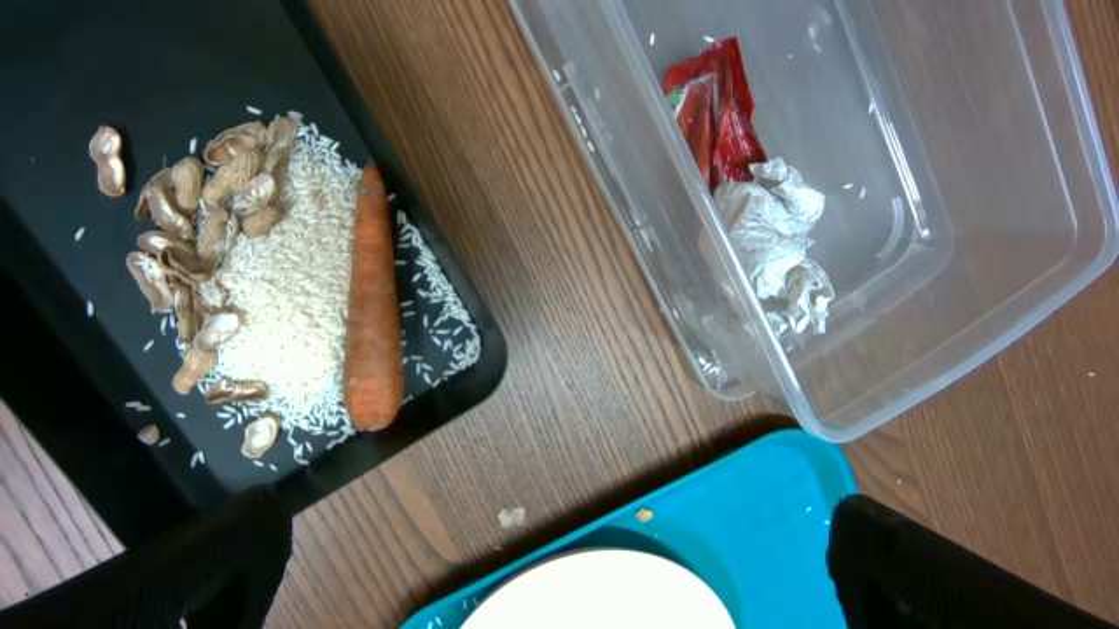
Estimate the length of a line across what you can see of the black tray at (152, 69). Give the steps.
Physical size ≈ 18.2 cm
Opposite edges: (14, 340), (375, 125)
Size in the image = √((375 − 14)² + (340 − 125)²) = 420 px
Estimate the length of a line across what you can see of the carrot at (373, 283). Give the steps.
Physical size ≈ 12.5 cm
Opposite edges: (373, 166), (373, 428)
Size in the image = 428 − 166 = 262 px
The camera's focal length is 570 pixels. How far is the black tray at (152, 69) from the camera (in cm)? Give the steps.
Depth = focal length × physical size ÷ size in the image = 570 × 18.2 ÷ 420 = 24.7 cm
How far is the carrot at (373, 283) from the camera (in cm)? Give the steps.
Depth = focal length × physical size ÷ size in the image = 570 × 12.5 ÷ 262 = 27.2 cm
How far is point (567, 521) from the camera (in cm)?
33.0
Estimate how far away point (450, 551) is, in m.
0.32
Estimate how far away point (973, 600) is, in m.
0.06
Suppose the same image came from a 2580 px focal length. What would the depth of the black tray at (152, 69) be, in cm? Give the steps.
Depth = focal length × physical size ÷ size in the image = 2580 × 18.2 ÷ 420 = 111.8 cm
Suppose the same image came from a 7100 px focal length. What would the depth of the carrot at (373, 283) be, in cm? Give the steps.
Depth = focal length × physical size ÷ size in the image = 7100 × 12.5 ÷ 262 = 338.7 cm
